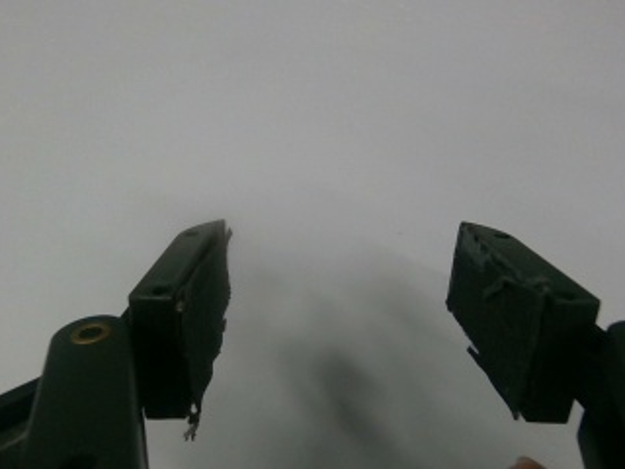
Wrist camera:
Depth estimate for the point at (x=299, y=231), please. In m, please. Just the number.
0.160
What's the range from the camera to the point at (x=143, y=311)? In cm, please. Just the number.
7.0
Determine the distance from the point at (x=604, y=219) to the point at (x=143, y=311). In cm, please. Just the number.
17.6
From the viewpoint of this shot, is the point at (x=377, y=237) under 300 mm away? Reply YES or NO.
YES.
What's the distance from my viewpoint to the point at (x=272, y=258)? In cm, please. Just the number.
15.3
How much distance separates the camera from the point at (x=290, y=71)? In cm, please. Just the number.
21.5
